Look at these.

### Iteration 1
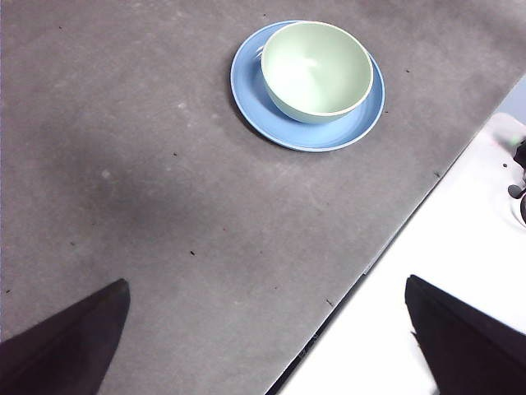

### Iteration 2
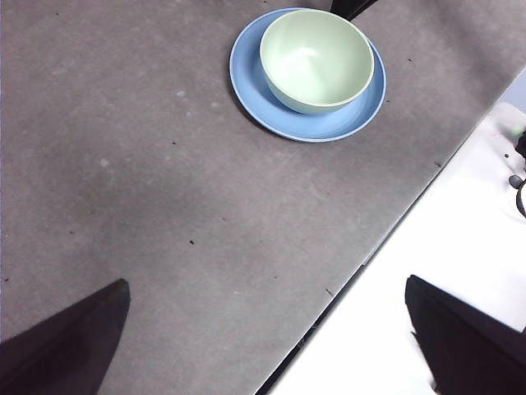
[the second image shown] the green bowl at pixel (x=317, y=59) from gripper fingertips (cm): 43.6
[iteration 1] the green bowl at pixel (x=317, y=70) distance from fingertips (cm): 43.6
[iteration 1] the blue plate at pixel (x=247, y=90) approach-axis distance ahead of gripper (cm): 39.3
